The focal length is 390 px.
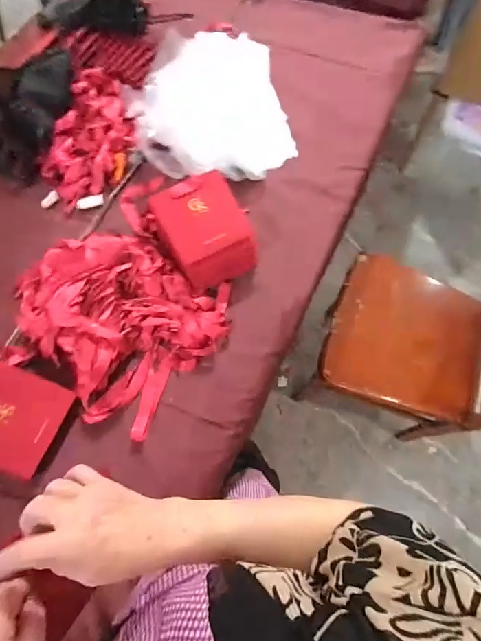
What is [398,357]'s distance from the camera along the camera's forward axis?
41.36 inches

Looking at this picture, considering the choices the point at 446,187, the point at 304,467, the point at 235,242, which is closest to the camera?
the point at 235,242

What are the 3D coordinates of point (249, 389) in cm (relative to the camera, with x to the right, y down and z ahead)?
(1.7, 12.6, 71.9)

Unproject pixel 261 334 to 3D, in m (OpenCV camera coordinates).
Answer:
(0.039, 0.026, 0.731)

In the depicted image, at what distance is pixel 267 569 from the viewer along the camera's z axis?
1.021ft

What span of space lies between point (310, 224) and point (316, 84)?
1.657 feet

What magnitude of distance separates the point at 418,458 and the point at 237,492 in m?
0.94

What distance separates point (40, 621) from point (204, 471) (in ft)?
1.19

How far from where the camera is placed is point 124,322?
2.219 feet

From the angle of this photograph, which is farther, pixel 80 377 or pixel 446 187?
pixel 446 187

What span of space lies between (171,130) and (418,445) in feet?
4.12

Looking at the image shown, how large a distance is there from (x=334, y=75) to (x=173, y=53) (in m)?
0.42

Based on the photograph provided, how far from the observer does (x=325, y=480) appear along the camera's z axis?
54.57 inches

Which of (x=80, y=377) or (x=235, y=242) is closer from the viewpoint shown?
(x=80, y=377)

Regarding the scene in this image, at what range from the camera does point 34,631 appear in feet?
1.10

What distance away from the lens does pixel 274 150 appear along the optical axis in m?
0.88

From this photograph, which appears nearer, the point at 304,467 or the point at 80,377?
the point at 80,377

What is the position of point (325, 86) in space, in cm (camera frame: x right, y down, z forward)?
(21.7, -59.9, 100.5)

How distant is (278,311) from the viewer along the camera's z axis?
0.74 meters

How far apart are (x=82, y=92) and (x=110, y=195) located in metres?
0.23

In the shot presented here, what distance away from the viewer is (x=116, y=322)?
2.205 ft

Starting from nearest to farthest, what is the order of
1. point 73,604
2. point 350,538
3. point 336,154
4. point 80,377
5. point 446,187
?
point 350,538
point 73,604
point 80,377
point 336,154
point 446,187

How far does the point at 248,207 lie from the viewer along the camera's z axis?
0.85 meters
